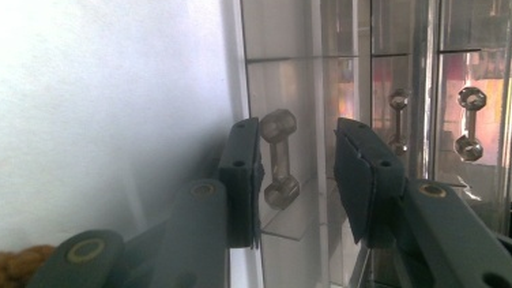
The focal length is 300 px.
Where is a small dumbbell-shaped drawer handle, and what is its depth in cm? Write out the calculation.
Position in the image: (471, 100)
Edges: (468, 160), (473, 86)
Apparent size = √((473 - 468)² + (160 - 86)²) = 74 px
Physical size ≈ 3.8 cm
Distance from the camera = focal length · physical size / apparent size = 300 · 3.8 / 74 = 15.4 cm
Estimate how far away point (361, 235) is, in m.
0.07
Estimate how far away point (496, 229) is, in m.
0.15
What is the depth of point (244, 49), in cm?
10.2
